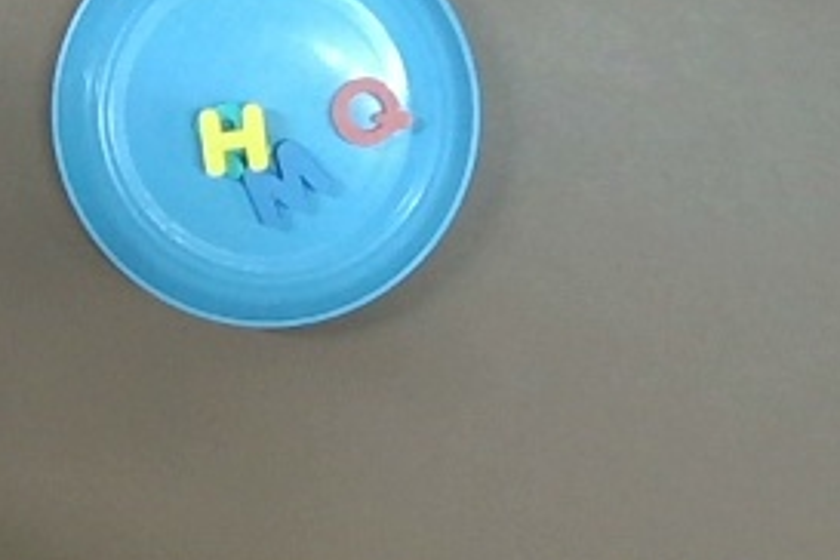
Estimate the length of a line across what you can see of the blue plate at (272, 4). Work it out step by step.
True span ≈ 19.7 cm
Edge pixels: (53, 113), (478, 113)
Apparent span = 478 - 53 = 425 px
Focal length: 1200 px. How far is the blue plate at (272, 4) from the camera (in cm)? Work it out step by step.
Distance = focal length · true span / apparent span = 1200 · 19.7 / 425 = 55.6 cm
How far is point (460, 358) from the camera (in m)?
0.580
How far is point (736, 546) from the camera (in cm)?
58.3
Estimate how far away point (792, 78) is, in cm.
56.8
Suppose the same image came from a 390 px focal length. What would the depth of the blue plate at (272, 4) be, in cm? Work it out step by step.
Distance = focal length · true span / apparent span = 390 · 19.7 / 425 = 18.1 cm
